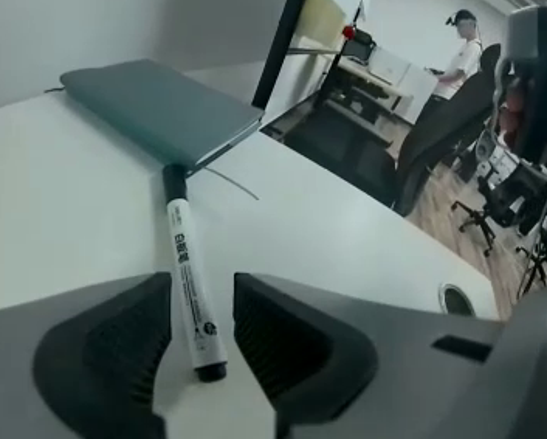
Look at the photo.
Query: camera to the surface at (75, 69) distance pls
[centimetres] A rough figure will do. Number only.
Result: 30
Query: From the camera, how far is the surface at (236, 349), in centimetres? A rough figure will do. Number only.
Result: 13
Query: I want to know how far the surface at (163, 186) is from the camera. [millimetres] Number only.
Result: 173
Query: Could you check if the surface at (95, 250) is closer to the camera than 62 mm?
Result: no
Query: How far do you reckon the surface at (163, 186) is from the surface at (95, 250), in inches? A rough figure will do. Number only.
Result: 3
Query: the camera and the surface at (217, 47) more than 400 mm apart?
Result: yes
